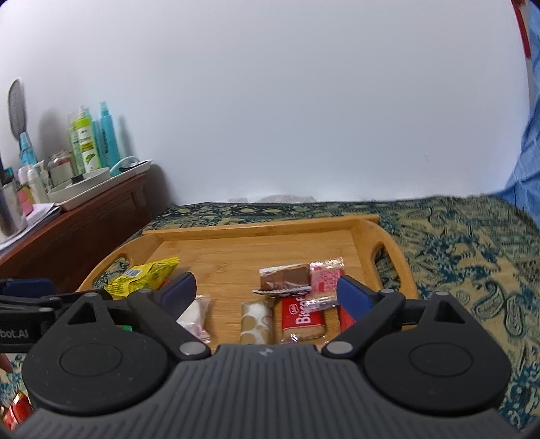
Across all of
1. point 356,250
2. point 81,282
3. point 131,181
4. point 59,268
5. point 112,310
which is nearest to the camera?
point 112,310

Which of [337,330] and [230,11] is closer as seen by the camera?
[337,330]

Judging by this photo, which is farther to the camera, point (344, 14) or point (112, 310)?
point (344, 14)

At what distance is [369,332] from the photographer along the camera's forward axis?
0.063m

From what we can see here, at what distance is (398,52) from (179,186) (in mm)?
629

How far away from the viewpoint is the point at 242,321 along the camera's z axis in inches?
8.01

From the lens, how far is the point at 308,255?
303 mm

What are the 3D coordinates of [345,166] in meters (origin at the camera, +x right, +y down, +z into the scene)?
(0.170, -0.109, 0.526)

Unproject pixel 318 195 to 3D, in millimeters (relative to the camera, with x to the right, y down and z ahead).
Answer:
(116, -47, 567)

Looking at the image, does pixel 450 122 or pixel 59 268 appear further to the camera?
pixel 450 122

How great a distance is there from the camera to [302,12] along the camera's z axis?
15.75 inches

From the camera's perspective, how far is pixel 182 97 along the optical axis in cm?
54.1

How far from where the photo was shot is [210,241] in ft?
1.234

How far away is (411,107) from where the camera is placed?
0.436m

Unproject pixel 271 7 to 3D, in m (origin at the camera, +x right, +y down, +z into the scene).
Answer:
(0.007, -0.452, 0.406)

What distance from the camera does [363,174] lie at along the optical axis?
52.4cm

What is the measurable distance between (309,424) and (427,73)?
23.49 inches

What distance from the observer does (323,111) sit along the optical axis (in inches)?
19.26

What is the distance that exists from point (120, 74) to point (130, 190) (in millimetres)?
361

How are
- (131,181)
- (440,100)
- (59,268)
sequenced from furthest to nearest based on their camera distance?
(131,181)
(440,100)
(59,268)

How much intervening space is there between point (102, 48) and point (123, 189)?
48.5cm

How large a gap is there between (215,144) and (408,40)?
0.511 metres

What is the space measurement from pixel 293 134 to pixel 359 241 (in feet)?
1.027
